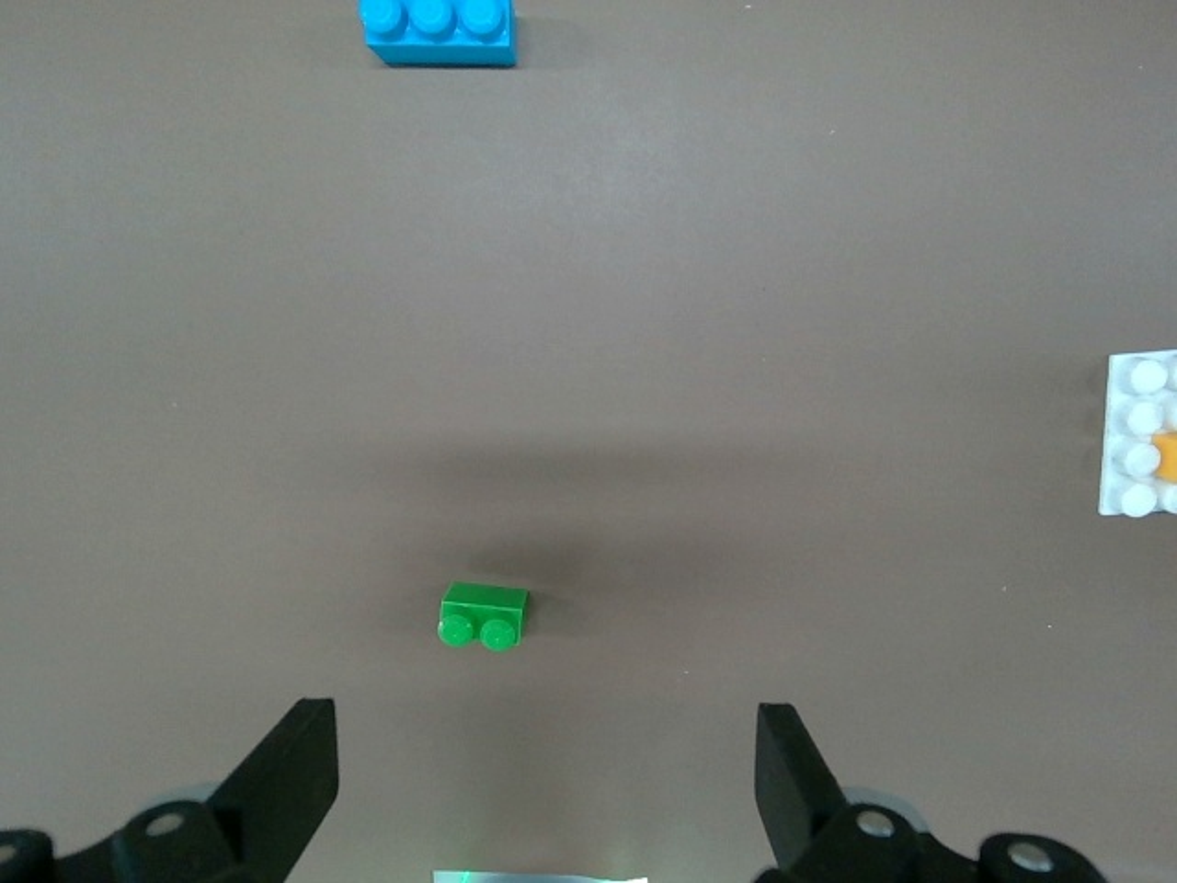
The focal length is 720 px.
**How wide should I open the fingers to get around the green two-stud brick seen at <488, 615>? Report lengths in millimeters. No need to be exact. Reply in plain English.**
Roughly 63 millimeters.

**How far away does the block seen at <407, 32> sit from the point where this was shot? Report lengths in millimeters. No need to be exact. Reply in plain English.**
The camera is 454 millimeters from the block seen at <407, 32>.

